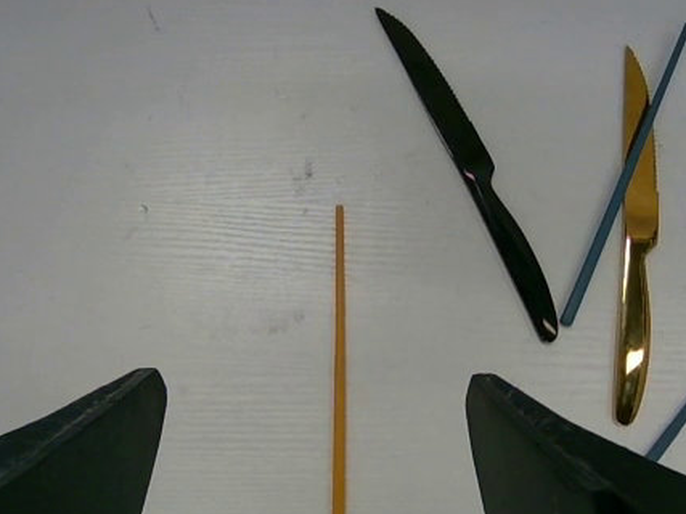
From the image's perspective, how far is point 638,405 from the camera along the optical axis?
0.34m

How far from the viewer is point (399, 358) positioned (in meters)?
0.34

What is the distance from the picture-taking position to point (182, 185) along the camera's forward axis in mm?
365

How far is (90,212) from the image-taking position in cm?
36.2

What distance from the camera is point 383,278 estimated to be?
0.35 metres

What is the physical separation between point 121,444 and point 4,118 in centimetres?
32.2

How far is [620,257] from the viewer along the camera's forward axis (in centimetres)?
35.3

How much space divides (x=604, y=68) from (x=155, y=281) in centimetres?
28.7

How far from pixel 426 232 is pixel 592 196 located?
0.10m

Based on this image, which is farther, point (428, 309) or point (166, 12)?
point (166, 12)

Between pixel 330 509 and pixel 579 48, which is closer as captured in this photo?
pixel 330 509

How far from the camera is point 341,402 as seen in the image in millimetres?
340

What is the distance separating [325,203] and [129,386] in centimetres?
24.3

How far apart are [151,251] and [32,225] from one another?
72 mm

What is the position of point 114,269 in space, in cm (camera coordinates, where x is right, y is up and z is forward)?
(-13.0, -0.7, 35.6)

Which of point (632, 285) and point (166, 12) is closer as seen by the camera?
point (632, 285)

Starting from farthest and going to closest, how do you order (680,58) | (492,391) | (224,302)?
(680,58) → (224,302) → (492,391)

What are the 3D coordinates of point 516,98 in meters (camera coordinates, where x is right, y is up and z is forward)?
(0.100, 0.091, 0.372)

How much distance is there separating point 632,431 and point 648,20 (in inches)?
9.40

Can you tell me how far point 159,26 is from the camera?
0.38 meters

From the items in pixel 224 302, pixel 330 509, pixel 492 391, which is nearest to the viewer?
pixel 492 391

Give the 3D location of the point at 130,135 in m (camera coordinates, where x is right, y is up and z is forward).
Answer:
(-0.123, 0.070, 0.371)

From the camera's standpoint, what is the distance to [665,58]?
37.6 centimetres
